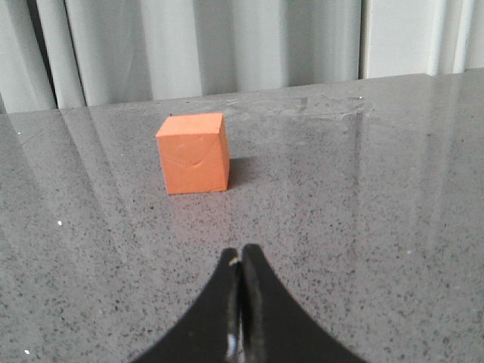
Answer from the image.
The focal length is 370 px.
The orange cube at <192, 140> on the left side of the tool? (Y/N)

Y

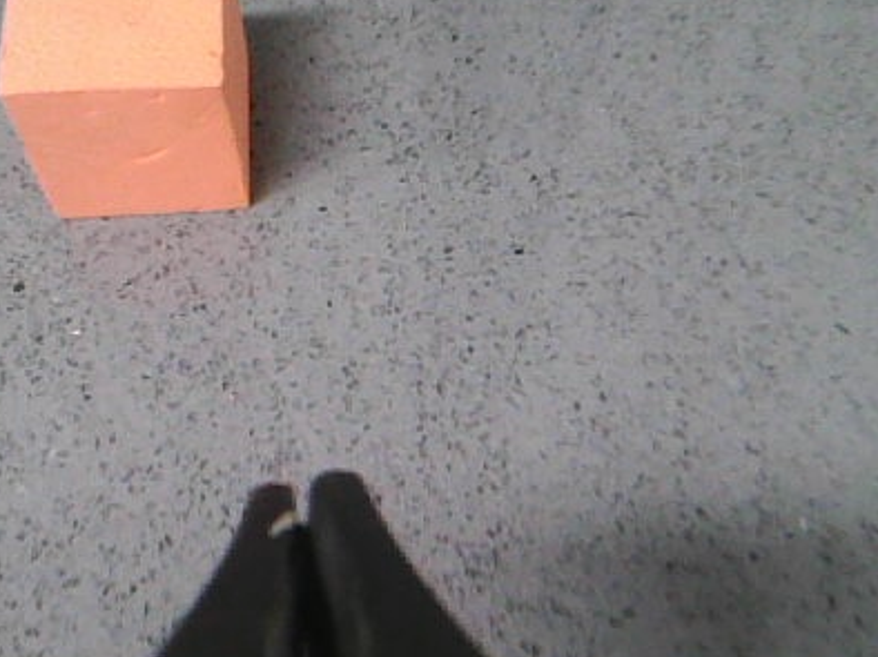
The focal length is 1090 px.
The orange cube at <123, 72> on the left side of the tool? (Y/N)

Y

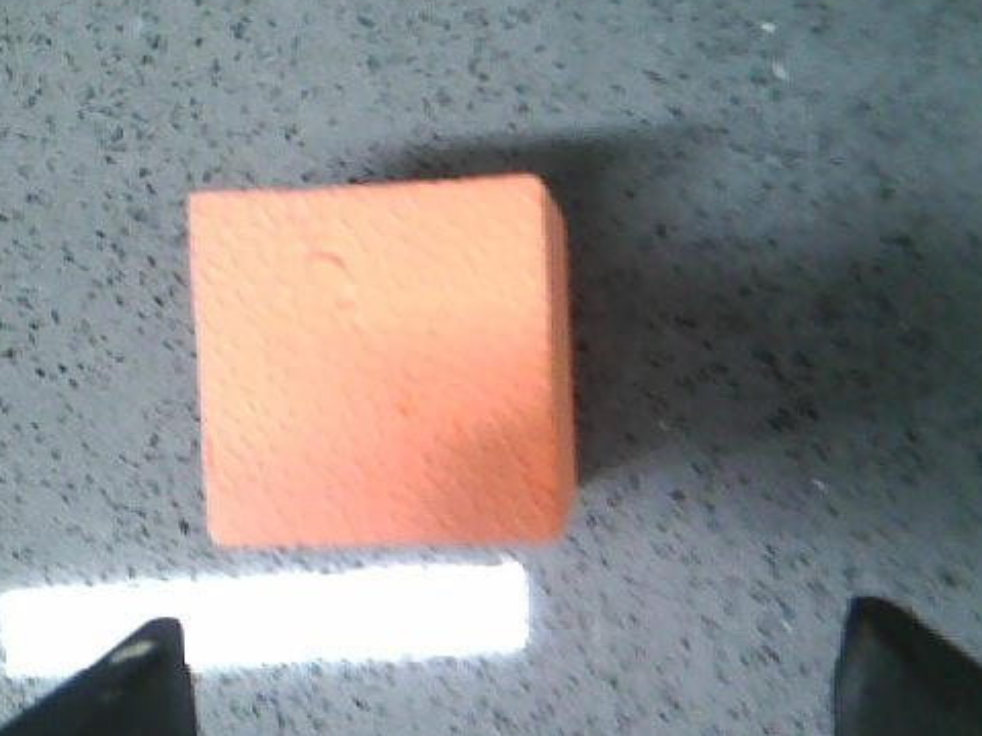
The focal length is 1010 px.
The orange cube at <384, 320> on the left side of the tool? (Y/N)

Y

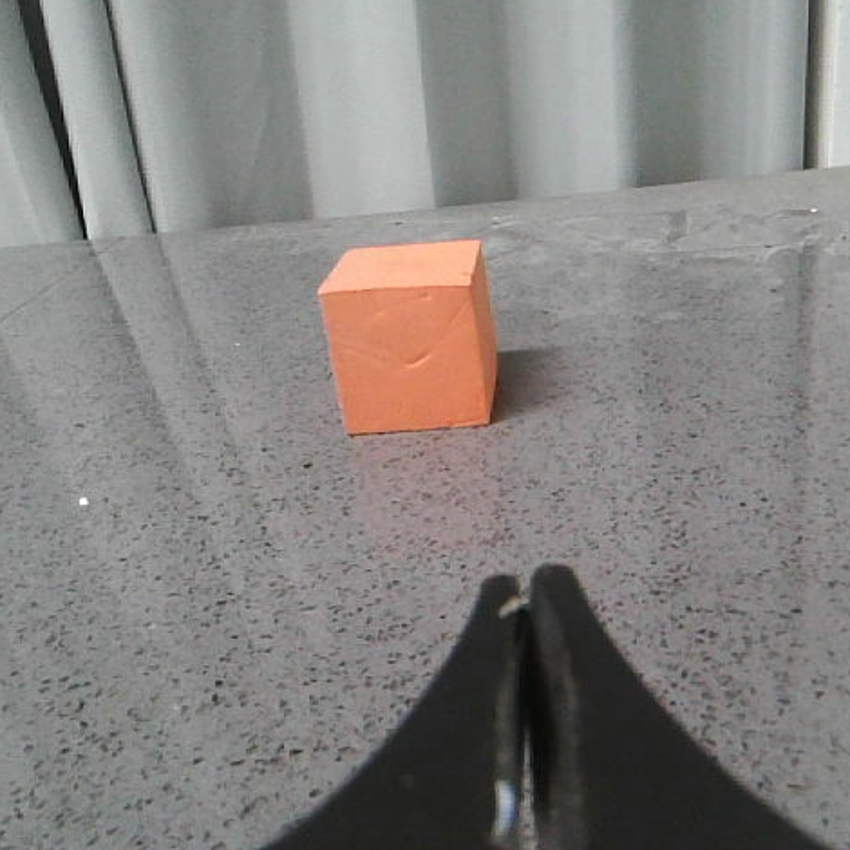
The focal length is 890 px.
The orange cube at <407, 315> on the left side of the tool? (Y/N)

Y

